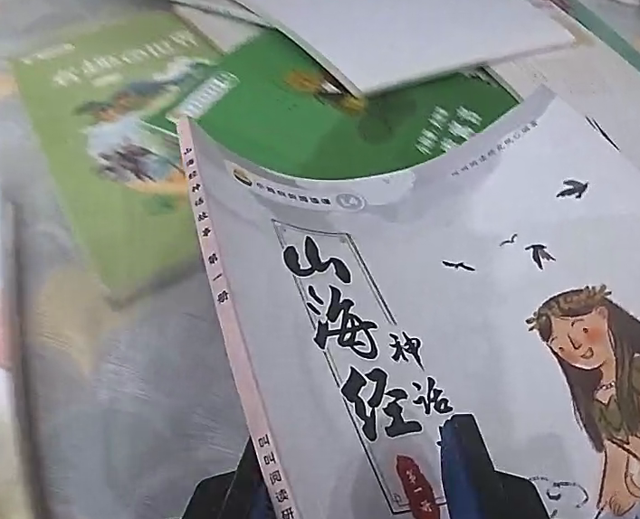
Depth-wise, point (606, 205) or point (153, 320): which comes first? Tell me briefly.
Point (606, 205) is closest.

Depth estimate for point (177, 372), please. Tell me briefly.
21 centimeters from the camera.

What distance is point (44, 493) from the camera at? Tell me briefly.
Point (44, 493) sits about 17 centimeters away.

